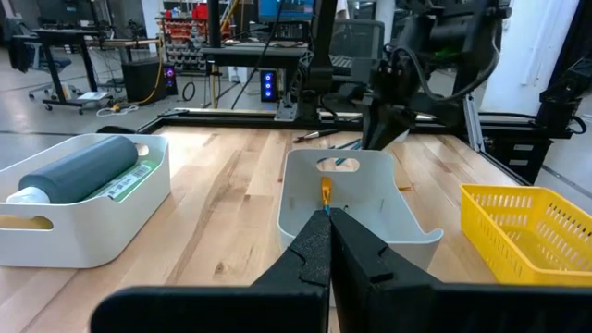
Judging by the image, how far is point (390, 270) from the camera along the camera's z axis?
0.062 m

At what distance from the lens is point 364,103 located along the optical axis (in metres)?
0.443

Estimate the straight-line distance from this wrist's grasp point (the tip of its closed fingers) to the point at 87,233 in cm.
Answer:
28.9

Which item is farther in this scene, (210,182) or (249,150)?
(249,150)

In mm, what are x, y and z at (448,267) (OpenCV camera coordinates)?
(164, 108, 327)

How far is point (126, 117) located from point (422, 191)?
3.313m

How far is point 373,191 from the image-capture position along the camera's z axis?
0.414 metres

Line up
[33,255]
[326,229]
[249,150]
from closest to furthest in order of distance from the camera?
[326,229] < [33,255] < [249,150]

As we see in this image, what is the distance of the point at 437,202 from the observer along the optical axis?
0.448 metres

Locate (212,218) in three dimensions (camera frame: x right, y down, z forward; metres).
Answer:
(-0.115, 0.066, 0.399)

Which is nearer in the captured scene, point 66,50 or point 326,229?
point 326,229

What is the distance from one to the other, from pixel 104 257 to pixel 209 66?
1.061m

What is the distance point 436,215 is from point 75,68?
15.893 ft

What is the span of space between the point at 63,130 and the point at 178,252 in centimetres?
312.8

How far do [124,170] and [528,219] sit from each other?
0.536 metres

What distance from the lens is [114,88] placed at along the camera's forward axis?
3615 mm

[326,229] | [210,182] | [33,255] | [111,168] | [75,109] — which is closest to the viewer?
[326,229]

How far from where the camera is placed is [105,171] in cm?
36.9

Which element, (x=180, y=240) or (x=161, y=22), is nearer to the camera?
(x=180, y=240)

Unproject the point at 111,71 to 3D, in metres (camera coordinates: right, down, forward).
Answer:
(-2.282, -1.192, 3.618)

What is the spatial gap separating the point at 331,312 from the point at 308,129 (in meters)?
0.526

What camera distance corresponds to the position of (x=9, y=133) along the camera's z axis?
8.496 ft

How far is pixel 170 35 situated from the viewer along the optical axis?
3.592m

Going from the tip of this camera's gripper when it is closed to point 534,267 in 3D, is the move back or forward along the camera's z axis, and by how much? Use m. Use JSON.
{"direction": "forward", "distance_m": 0.149}

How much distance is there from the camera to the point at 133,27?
3.407m

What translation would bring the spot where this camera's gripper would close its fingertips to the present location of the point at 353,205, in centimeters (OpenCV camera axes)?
(6.7, 3.2, 30.9)

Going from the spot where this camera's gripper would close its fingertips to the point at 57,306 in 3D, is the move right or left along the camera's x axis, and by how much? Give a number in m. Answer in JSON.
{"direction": "left", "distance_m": 0.230}
